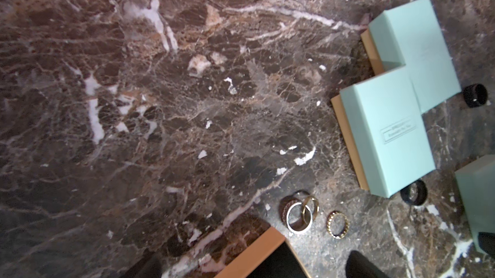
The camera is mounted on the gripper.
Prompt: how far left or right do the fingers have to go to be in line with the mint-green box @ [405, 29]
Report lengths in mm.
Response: 119 mm to the right

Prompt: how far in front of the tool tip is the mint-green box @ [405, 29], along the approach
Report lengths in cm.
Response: 10.9 cm

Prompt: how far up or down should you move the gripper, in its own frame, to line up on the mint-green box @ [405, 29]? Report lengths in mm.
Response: 101 mm up

